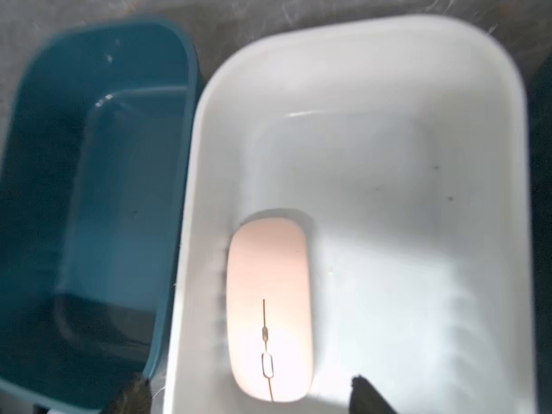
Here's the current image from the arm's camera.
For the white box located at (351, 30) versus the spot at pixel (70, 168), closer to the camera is the white box located at (351, 30).
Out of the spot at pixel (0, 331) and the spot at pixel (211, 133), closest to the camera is the spot at pixel (211, 133).
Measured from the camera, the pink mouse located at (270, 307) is 0.183 m away.
